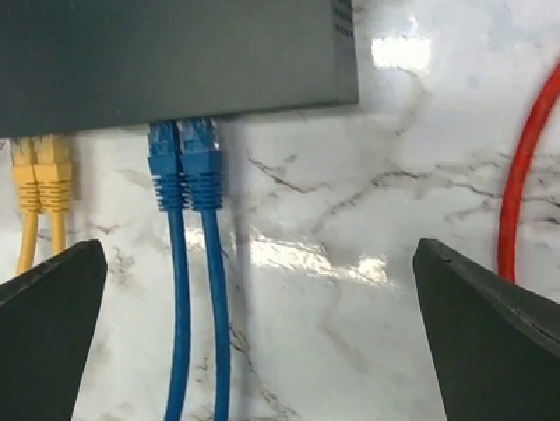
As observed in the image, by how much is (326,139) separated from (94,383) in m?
0.163

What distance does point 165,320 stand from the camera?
23.9cm

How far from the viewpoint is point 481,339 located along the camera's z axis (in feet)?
0.344

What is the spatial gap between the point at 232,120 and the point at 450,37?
0.085m

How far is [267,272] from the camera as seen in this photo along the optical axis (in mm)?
215

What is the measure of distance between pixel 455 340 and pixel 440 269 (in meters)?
0.018

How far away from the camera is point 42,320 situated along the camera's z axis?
113 mm

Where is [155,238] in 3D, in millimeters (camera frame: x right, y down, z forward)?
(-53, 12, 234)

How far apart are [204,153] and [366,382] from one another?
10.3 centimetres

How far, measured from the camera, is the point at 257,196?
21.1cm

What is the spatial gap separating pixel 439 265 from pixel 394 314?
2.80 inches

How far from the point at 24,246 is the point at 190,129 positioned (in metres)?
0.104

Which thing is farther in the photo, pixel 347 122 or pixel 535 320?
pixel 347 122

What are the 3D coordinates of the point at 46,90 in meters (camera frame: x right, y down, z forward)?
(-0.091, -0.047, 0.210)

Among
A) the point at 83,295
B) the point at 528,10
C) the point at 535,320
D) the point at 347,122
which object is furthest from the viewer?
the point at 347,122

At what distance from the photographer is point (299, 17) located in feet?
0.549

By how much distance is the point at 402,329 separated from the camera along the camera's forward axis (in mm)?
197

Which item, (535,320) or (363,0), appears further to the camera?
(363,0)

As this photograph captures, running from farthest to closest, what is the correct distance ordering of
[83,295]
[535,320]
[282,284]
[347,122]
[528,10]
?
[282,284]
[347,122]
[528,10]
[83,295]
[535,320]

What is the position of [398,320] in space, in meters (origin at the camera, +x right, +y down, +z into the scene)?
(0.042, 0.039, 0.198)

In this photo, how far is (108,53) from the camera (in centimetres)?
19.7

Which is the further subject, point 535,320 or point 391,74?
point 391,74

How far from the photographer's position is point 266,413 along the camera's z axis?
0.226 metres
